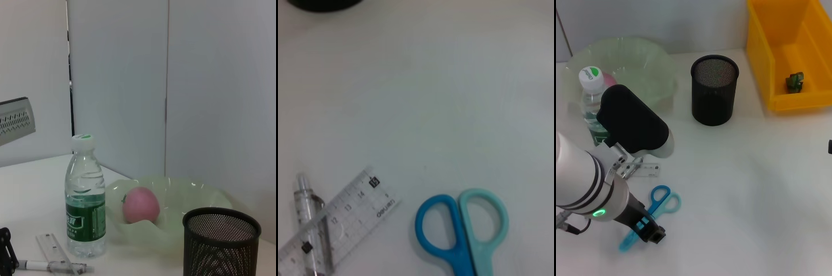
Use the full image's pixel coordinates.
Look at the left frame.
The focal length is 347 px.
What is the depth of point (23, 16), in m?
0.905
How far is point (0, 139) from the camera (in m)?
0.382
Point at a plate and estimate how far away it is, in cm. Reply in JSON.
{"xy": [199, 198], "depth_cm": 63.0}
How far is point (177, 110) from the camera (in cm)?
66.6
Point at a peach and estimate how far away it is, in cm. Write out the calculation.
Position in the image: (140, 206)
Edge pixels: (123, 206), (158, 203)
Apparent size = sqrt((158 - 123)^2 + (206 - 203)^2) = 35 px
Physical size ≈ 6.1 cm
Distance = focal length * physical size / apparent size = 347 * 6.1 / 35 = 60.5 cm
